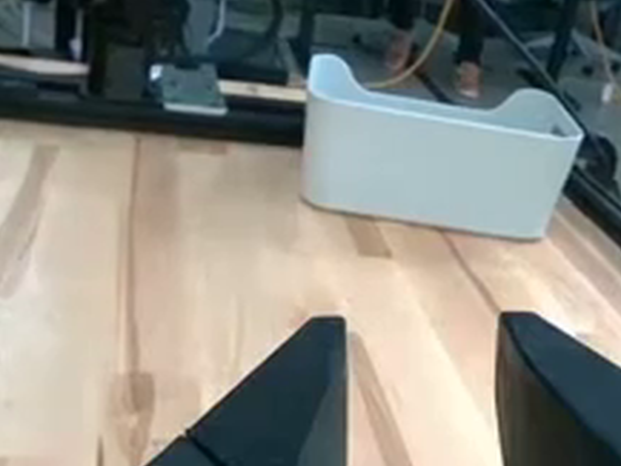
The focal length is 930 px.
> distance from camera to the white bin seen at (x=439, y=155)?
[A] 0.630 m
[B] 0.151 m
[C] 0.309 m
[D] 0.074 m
[A]
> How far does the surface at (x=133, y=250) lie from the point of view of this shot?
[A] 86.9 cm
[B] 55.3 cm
[B]
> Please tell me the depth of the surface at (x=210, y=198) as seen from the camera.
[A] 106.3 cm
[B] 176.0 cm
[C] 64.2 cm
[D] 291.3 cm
[C]
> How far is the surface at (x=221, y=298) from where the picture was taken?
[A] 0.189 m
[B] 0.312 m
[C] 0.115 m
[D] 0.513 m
[D]
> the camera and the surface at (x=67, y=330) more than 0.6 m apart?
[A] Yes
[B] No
[B]
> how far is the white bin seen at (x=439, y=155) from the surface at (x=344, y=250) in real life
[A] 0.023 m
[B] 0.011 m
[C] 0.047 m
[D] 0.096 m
[D]
